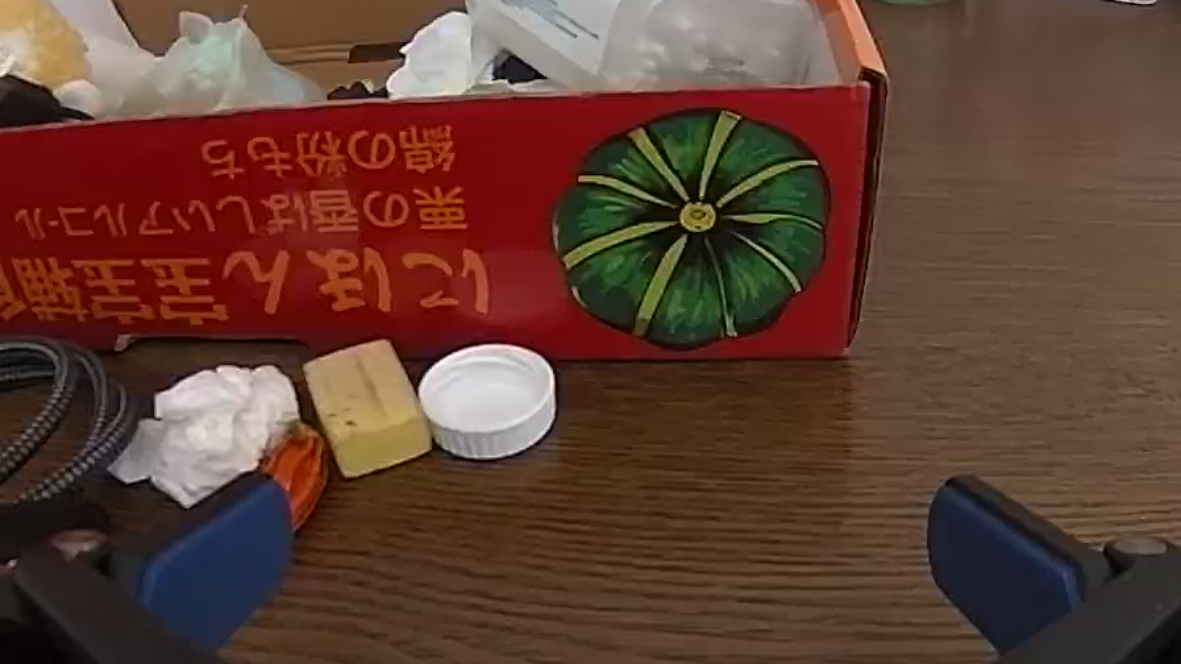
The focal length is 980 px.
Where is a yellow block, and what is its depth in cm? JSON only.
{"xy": [365, 402], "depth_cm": 20.6}
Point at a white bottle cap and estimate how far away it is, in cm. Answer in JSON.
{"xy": [482, 395], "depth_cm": 21.0}
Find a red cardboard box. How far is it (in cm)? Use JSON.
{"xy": [622, 223], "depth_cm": 20.8}
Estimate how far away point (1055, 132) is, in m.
0.331
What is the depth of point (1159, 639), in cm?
7.1
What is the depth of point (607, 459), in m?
0.205
